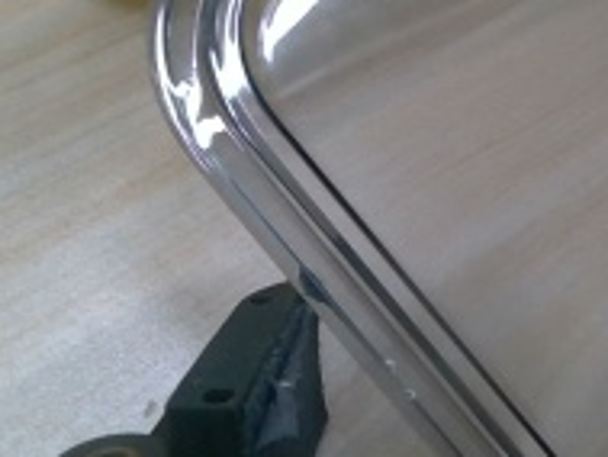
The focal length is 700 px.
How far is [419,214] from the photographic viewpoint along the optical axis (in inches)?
5.22

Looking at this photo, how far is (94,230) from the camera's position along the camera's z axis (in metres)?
0.117

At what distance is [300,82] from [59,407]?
74mm

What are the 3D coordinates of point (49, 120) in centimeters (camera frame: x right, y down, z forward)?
(-4.1, -1.7, 12.5)

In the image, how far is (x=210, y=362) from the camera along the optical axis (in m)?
0.076

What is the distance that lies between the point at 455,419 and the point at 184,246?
5.3 cm

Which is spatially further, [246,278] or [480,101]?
[480,101]

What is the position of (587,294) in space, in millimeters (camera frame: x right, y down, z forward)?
(57, 13, 133)

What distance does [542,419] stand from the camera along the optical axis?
11.7cm

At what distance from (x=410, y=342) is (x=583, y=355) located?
0.036 metres

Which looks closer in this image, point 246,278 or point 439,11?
point 246,278

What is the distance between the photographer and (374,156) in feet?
0.450

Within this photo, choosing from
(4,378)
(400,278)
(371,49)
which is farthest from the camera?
(371,49)

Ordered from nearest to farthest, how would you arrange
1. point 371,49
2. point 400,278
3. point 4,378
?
point 4,378 → point 400,278 → point 371,49

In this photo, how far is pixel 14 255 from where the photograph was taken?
0.113 m

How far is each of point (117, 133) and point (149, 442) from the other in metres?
0.071

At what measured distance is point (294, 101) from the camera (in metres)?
0.139

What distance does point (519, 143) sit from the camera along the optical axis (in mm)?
148

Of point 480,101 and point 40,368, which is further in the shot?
point 480,101

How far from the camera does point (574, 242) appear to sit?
13.8 cm

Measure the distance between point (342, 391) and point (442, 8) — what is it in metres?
0.096

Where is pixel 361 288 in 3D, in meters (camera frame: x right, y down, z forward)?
(0.010, 0.010, 0.122)
